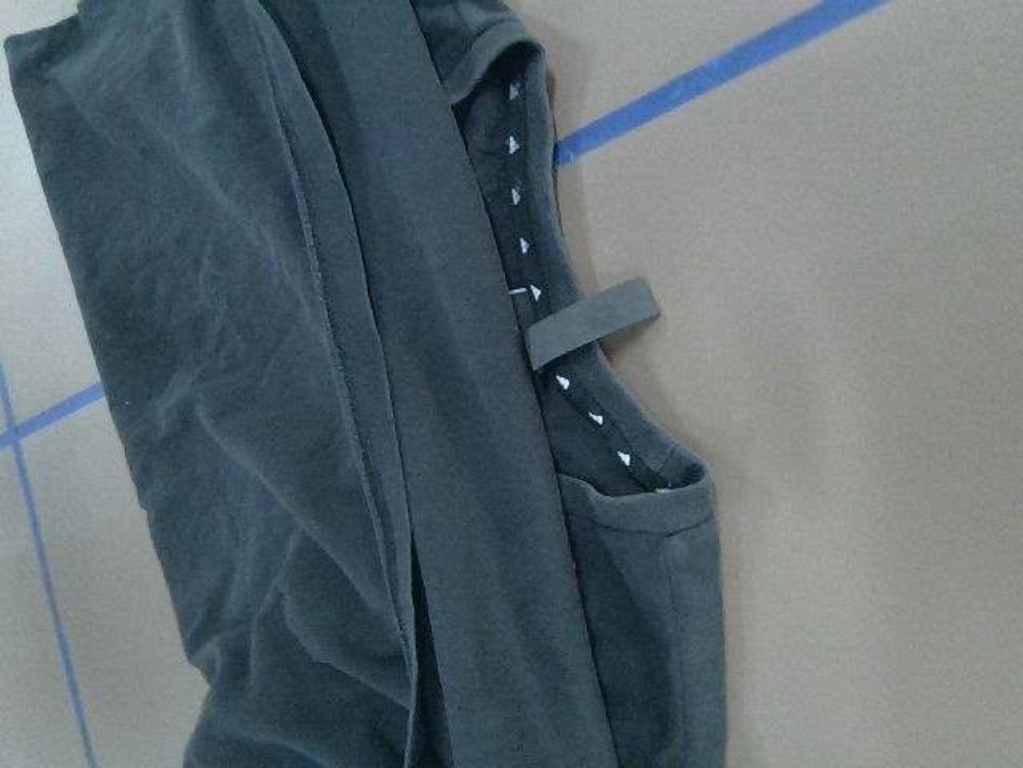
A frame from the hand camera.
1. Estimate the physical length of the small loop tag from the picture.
About 53 millimeters
